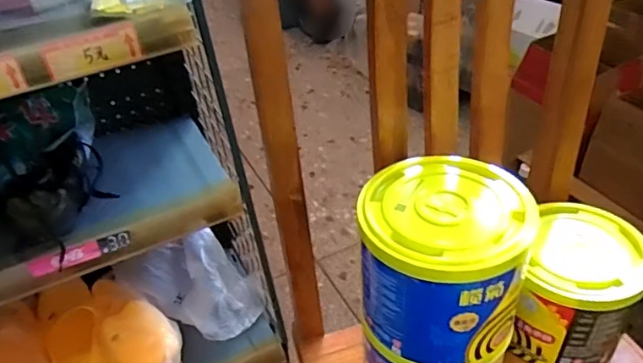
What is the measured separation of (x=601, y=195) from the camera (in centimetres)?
102.4

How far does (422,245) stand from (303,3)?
201.8 centimetres

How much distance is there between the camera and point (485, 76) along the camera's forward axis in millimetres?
478

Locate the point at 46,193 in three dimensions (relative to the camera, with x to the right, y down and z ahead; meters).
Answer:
(-0.346, 0.016, 0.666)

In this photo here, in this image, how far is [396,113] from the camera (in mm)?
469

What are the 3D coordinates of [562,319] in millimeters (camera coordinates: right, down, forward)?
(227, 130, 493)

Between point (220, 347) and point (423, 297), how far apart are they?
612mm

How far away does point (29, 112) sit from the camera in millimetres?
741

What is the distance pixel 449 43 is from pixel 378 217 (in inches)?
6.40

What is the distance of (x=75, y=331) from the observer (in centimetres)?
90.3

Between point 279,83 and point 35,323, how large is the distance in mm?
695

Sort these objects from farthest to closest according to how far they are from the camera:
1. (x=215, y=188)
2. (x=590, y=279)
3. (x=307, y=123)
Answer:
(x=307, y=123), (x=215, y=188), (x=590, y=279)

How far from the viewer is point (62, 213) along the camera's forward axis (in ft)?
2.24

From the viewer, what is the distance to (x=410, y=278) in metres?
0.38

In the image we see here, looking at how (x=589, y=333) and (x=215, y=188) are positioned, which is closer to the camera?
(x=589, y=333)

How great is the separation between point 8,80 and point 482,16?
45.7 centimetres

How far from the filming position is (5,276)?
0.64 m

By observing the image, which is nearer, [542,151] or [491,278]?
[491,278]

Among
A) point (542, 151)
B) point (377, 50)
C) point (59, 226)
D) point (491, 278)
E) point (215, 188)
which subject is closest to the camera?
point (491, 278)

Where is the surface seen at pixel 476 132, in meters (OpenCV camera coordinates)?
(0.146, -0.045, 0.507)

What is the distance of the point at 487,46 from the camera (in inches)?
18.30

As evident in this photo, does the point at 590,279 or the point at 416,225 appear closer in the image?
the point at 416,225

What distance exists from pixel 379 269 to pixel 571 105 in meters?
0.28
